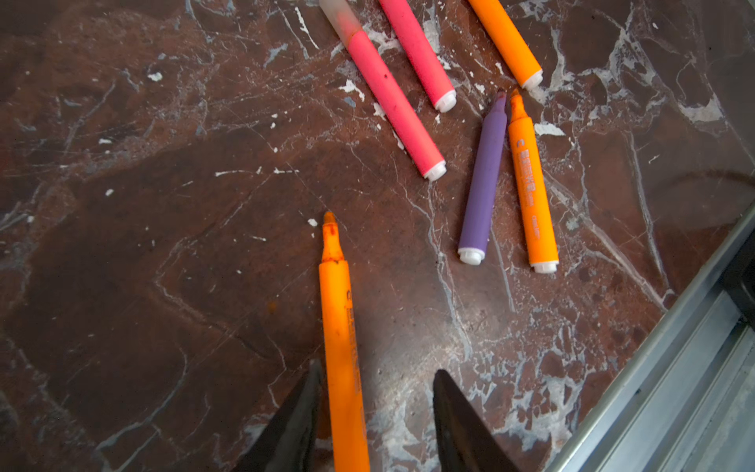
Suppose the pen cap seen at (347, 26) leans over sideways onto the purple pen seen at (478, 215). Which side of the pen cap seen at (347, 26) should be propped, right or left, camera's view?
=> right
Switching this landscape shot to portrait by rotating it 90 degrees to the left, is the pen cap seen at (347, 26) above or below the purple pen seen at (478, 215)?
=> below
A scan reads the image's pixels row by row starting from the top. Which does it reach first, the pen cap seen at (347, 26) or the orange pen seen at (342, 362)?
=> the pen cap
